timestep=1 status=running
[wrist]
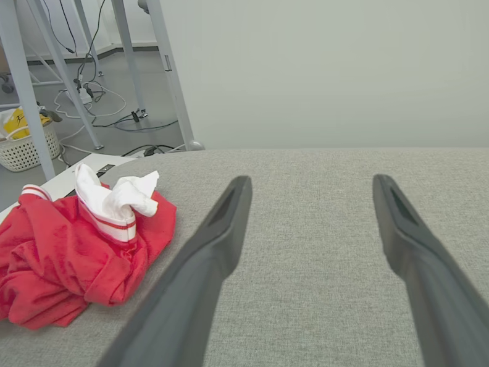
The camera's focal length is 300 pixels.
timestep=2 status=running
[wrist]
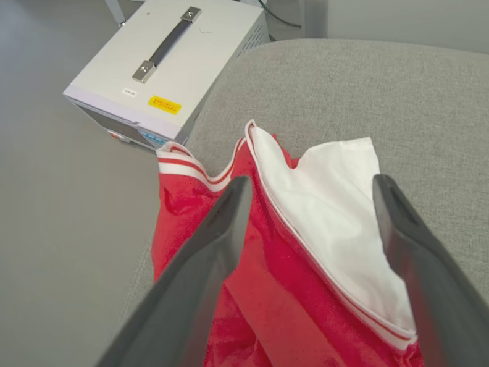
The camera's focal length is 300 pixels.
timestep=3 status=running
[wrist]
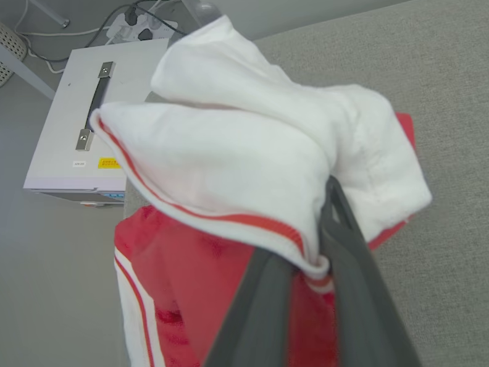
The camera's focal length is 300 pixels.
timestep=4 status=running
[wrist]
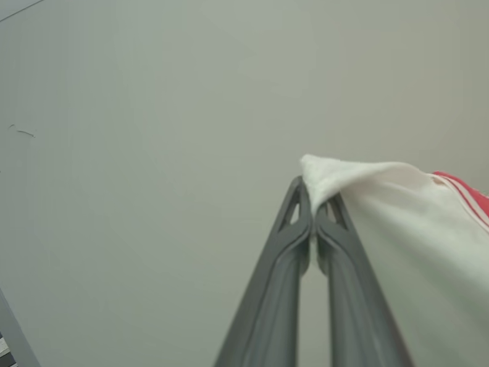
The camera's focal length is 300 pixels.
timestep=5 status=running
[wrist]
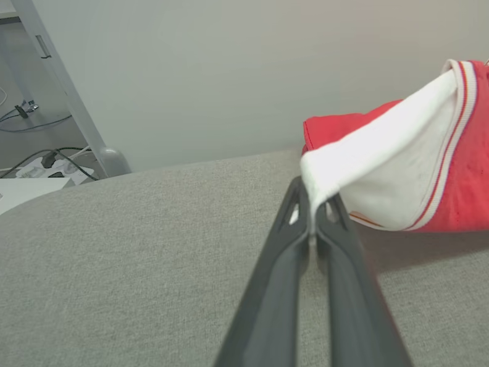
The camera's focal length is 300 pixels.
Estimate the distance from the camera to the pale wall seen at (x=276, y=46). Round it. 0.48 metres
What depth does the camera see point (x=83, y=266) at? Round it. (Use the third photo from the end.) 0.77 metres
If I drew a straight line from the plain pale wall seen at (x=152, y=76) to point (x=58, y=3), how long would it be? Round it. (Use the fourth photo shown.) 0.16 metres
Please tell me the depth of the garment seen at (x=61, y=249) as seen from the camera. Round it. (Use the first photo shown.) 0.27 metres
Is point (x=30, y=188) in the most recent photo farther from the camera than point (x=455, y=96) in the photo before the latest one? yes
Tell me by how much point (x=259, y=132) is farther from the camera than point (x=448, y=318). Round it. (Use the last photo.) 0.41 metres
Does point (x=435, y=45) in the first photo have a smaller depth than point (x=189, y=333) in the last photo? no
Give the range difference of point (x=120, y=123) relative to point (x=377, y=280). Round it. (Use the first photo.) 1.38 metres
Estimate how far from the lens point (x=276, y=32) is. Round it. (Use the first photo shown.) 0.58 metres
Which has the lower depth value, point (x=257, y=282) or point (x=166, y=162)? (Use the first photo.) point (x=257, y=282)
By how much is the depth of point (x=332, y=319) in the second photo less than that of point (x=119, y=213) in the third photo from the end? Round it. 0.62 metres
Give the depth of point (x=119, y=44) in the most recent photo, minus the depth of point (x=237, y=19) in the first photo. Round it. -0.11 metres
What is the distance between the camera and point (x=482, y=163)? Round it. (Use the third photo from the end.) 0.20 metres
